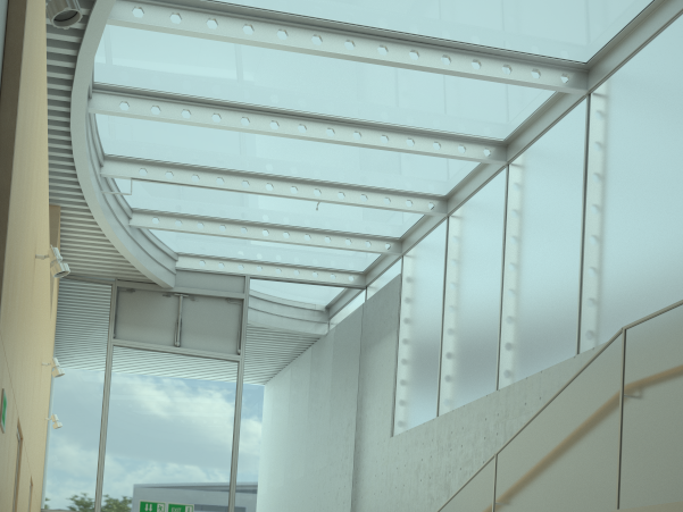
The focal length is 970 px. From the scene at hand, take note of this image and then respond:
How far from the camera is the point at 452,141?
1132 centimetres

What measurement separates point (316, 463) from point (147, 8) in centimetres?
807

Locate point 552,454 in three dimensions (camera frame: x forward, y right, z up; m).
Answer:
(5.85, 1.30, -1.19)

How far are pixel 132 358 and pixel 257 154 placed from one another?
14.5ft

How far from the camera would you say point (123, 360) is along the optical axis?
14622 millimetres

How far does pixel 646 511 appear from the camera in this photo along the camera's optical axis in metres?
4.76

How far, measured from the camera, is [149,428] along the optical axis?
14395 mm

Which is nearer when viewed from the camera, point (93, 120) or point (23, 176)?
point (23, 176)

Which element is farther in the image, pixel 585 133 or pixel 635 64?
pixel 585 133

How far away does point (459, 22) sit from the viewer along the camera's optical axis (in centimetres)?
917

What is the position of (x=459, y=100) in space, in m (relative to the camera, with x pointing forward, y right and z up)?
(10.54, 1.19, 1.48)

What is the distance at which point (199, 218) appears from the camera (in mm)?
13827

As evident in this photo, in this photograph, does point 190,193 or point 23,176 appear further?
point 190,193

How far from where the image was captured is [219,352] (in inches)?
596

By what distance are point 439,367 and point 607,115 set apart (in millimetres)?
4045

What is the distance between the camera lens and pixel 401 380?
13.7m

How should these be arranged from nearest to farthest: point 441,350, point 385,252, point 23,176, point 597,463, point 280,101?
1. point 23,176
2. point 597,463
3. point 280,101
4. point 441,350
5. point 385,252

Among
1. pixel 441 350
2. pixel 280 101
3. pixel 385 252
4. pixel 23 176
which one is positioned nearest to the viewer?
pixel 23 176

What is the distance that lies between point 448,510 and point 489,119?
4993 mm

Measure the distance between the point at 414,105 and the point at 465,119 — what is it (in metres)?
0.65

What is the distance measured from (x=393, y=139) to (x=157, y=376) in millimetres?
5717

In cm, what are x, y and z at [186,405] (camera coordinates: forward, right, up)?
(1467, -235, -223)

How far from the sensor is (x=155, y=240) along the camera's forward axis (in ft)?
47.7
